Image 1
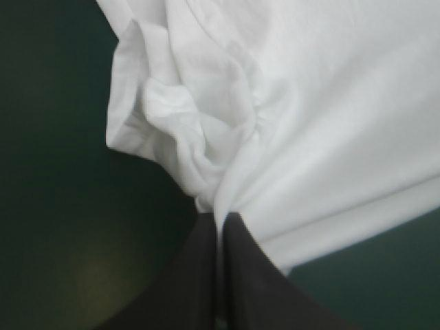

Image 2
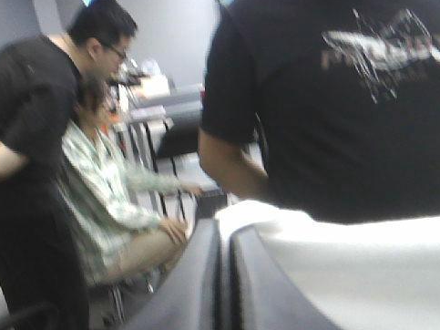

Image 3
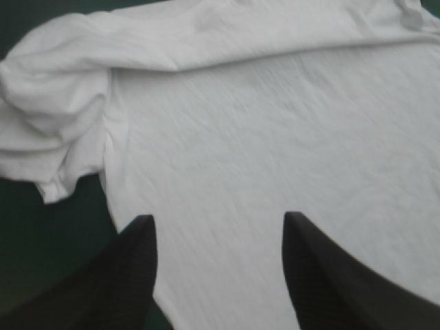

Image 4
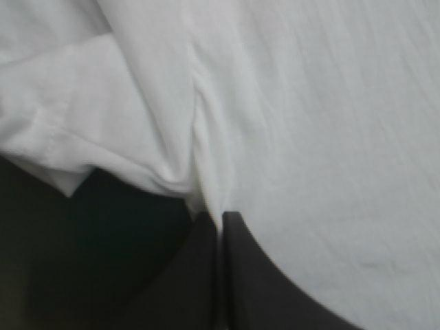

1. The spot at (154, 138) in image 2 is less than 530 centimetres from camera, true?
Yes.
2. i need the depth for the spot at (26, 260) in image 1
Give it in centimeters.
23.2
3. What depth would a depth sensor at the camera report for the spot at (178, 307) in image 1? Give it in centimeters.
6.5
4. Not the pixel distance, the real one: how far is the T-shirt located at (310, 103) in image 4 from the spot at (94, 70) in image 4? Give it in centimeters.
8.0
